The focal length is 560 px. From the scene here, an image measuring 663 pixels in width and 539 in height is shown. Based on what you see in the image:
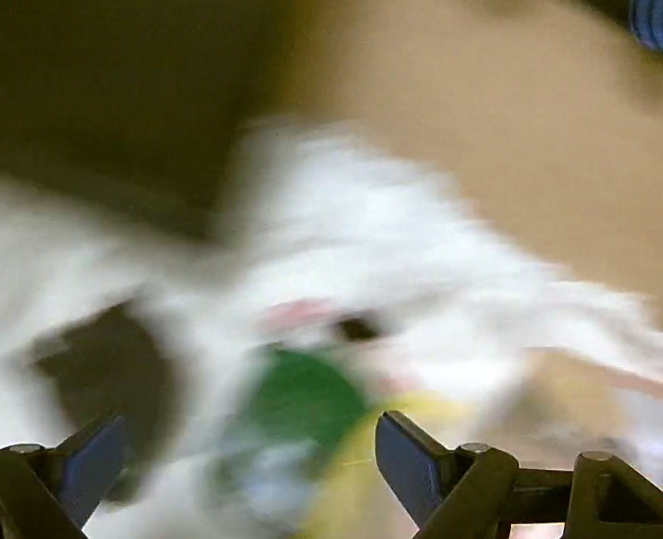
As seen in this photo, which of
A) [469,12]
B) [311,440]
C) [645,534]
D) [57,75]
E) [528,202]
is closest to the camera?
[645,534]

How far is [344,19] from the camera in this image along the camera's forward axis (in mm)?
363

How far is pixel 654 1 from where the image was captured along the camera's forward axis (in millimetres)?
340

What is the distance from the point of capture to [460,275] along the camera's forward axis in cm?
40.7

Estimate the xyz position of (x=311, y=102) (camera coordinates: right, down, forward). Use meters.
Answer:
(-0.012, -0.118, 0.384)

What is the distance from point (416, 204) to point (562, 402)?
17.5 cm

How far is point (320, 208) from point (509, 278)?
163 millimetres

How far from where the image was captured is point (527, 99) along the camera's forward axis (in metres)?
0.394

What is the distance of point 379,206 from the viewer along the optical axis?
38.1 cm

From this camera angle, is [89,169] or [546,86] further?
[546,86]

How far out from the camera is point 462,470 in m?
0.103

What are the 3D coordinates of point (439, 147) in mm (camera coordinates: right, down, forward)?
(82, -91, 407)

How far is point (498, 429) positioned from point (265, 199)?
8.08 inches

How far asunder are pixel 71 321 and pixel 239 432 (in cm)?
14.9

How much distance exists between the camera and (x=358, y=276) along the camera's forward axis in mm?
378

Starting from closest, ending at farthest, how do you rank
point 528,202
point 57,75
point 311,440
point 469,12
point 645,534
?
1. point 645,534
2. point 311,440
3. point 57,75
4. point 469,12
5. point 528,202

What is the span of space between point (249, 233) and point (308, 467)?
0.180 m

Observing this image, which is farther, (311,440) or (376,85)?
(376,85)

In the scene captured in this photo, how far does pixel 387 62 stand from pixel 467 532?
356 millimetres

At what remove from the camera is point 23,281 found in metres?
0.301

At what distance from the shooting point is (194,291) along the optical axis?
1.166 ft

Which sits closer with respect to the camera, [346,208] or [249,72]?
[249,72]

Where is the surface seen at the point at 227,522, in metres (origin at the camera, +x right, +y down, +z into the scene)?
(-0.047, 0.121, 0.246)
